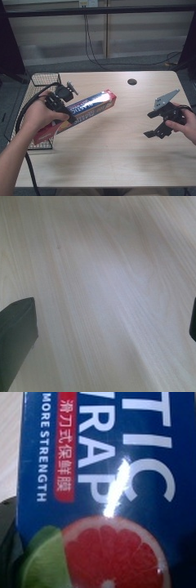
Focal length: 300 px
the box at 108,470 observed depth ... 83 millimetres
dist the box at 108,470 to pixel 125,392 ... 25 millimetres
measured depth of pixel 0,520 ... 83 millimetres
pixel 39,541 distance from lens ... 78 millimetres
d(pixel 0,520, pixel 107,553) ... 32 millimetres
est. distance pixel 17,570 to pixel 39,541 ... 10 millimetres
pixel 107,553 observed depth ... 78 millimetres
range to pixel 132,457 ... 84 millimetres
